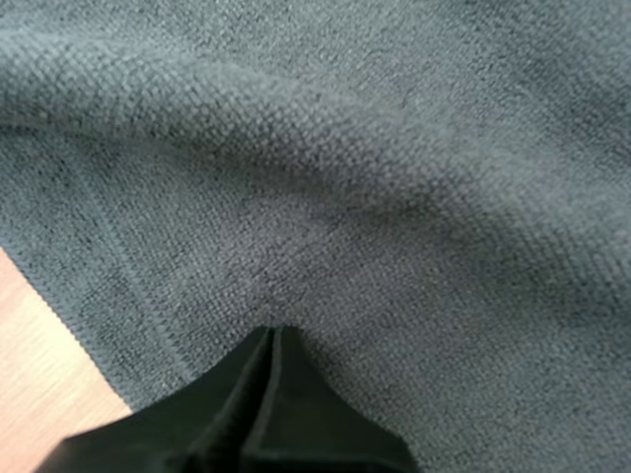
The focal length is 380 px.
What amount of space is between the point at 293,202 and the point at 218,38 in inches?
2.44

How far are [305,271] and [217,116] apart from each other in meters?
0.049

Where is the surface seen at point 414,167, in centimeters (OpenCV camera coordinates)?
(2.5, -1.9, 10.0)

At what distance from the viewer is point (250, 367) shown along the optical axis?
8.6cm

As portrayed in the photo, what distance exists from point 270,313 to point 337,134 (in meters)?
0.055

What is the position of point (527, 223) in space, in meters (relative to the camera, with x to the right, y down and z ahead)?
(0.055, -0.004, 0.100)

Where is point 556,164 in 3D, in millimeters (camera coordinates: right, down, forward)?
(67, -22, 108)

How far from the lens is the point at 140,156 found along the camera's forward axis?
11.8 centimetres

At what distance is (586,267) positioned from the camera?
10.0 cm

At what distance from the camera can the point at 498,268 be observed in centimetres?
10.6

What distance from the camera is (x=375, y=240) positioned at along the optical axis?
11.2 cm

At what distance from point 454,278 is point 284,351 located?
5.2 cm

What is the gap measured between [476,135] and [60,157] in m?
0.131

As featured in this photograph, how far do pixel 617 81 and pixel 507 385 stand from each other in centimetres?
9.2

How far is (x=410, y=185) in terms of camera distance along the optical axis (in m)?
0.102

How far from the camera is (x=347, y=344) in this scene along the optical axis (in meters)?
0.112

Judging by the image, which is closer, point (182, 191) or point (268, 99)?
point (268, 99)

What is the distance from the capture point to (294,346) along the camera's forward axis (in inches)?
3.96

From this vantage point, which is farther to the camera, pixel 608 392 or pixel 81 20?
pixel 81 20

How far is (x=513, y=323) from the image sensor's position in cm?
10.8
